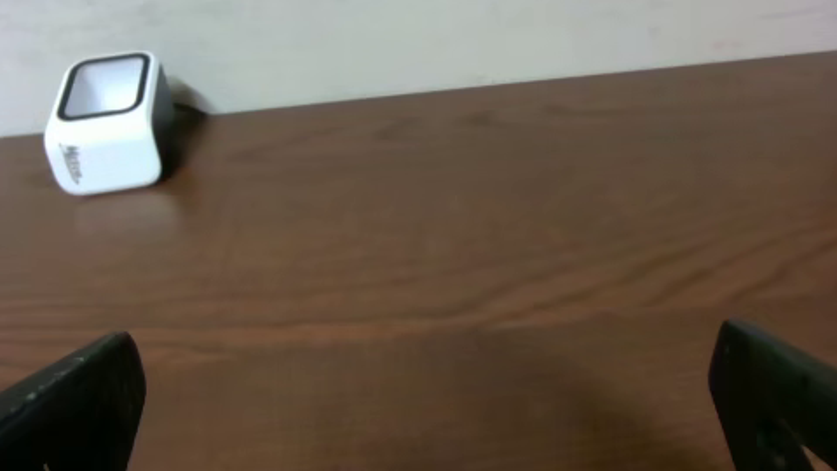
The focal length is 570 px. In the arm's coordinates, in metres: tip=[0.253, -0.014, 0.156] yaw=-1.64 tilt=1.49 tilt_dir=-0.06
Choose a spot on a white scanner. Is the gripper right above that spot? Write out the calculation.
White scanner: pixel (108, 124)
Spot straight below the gripper: below the image
Offset right in the image ~ -0.263 m
Offset up in the image ~ 0.348 m
Image right, in the arm's axes = (cos(yaw), sin(yaw)) = (cos(-1.64), sin(-1.64)) = (-0.069, -0.998)
Image up, in the arm's axes = (-sin(yaw), cos(yaw)) = (0.998, -0.069)
Move = offset right * image right + offset up * image up = -0.263 * (-0.069, -0.998) + 0.348 * (0.998, -0.069) = (0.365, 0.238) m
New position = tip + move = (0.253, -0.014) + (0.365, 0.238) = (0.618, 0.224) m
Length of the move = sqrt(0.365**2 + 0.238**2) = 0.436 m
Lined up (within 0.02 m)? 0.436 >= 0.02, so no
